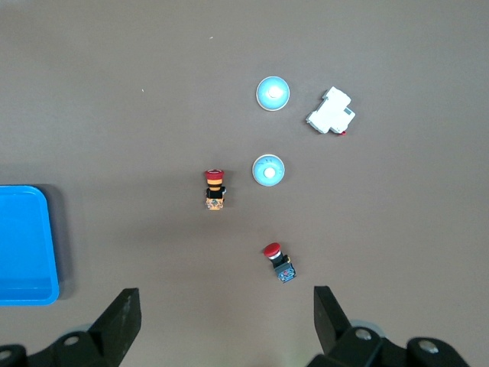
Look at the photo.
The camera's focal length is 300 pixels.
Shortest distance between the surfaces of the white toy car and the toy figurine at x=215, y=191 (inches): 7 inches
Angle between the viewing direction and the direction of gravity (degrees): 10°
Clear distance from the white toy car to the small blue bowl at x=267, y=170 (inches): 3 inches
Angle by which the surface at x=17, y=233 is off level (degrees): 1°
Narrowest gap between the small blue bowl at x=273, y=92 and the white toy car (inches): 2 inches
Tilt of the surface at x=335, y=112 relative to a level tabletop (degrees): 1°
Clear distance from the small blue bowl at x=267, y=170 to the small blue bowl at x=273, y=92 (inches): 3 inches
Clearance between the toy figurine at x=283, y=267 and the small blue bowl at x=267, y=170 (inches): 5 inches
